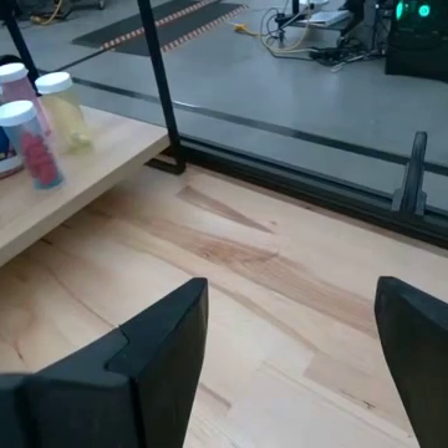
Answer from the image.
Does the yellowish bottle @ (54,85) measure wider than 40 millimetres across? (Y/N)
N

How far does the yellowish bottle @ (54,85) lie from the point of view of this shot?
About 31.5 centimetres

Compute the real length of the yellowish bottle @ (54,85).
About 6.3 centimetres

